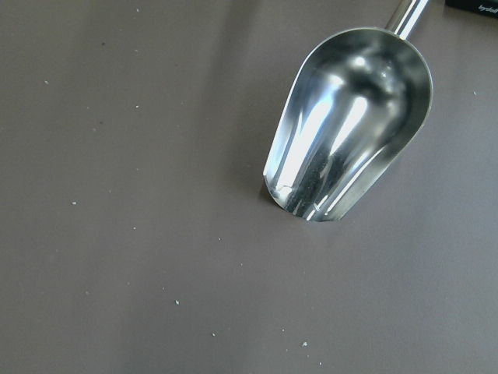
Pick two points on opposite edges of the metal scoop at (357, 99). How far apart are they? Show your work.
Real size ≈ 15.0 cm
Opposite edges: (273, 200), (407, 41)
Apparent size = √((407 − 273)² + (200 − 41)²) = 208 px
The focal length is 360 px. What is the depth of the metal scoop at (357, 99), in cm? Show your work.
Depth = focal length × real size ÷ apparent size = 360 × 15.0 ÷ 208 = 26.0 cm
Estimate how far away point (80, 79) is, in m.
0.317
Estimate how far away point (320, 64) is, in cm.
27.4
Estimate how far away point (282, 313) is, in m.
0.280
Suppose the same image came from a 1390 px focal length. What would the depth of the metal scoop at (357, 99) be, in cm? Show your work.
Depth = focal length × real size ÷ apparent size = 1390 × 15.0 ÷ 208 = 100.2 cm
